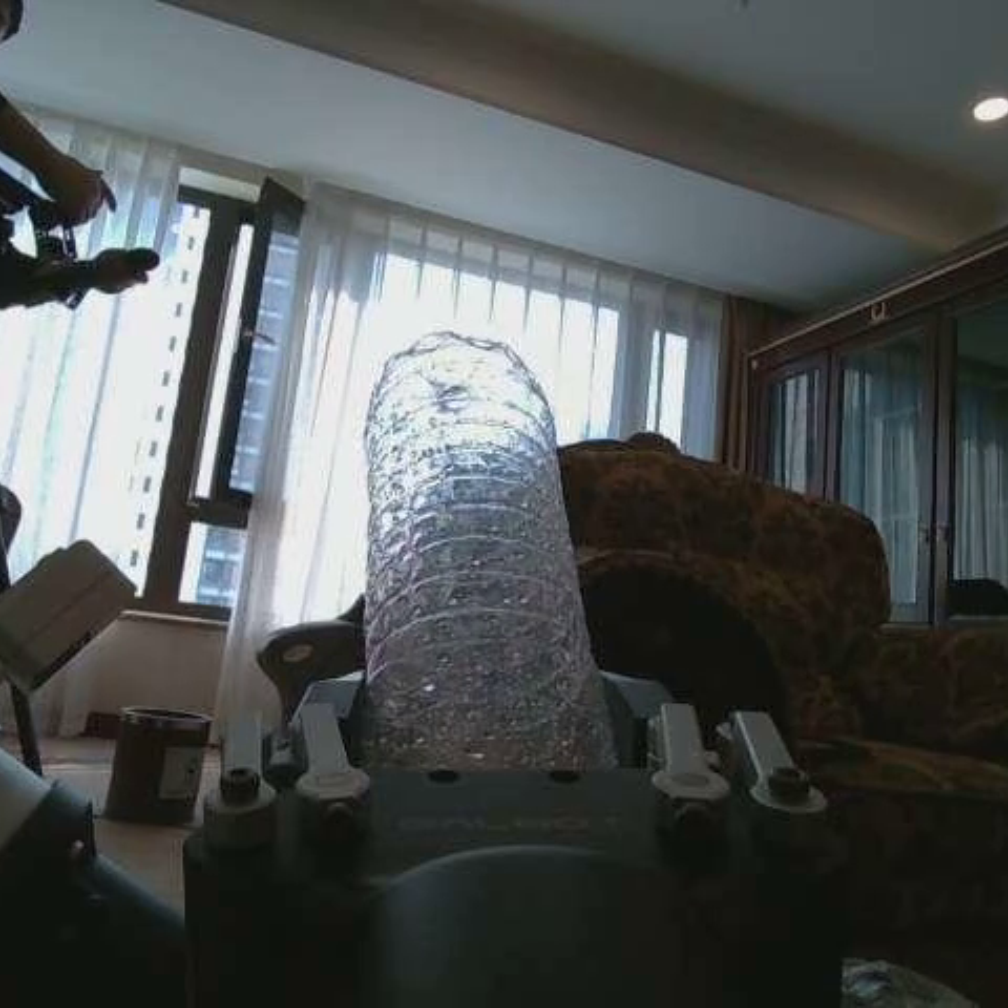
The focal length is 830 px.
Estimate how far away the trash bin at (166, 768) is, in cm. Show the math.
True span ≈ 18.7 cm
Edge pixels: (115, 759), (200, 774)
Span in pixels = √((200 - 115)² + (774 - 759)²) = 86 px
Distance = focal length × true span / span in pixels = 830 × 18.7 / 86 = 180.5 cm
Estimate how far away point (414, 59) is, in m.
2.609
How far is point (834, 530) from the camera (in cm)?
177.3
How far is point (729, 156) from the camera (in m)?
2.972
